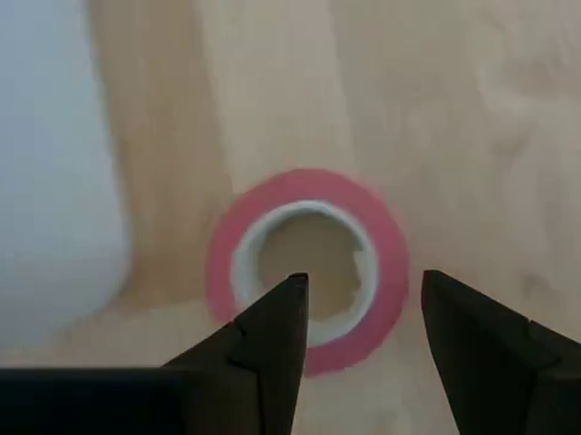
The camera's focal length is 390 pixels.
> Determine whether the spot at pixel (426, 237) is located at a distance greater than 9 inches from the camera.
no
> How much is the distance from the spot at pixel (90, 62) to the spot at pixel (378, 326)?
Somewhere around 5.6 inches.
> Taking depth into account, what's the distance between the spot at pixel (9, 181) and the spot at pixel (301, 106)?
approx 4.4 inches
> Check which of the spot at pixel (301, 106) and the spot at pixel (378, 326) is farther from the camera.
the spot at pixel (301, 106)
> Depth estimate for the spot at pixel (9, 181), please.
Roughly 6.1 inches from the viewpoint.
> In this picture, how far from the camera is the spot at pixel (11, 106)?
The spot at pixel (11, 106) sits about 6.1 inches away.
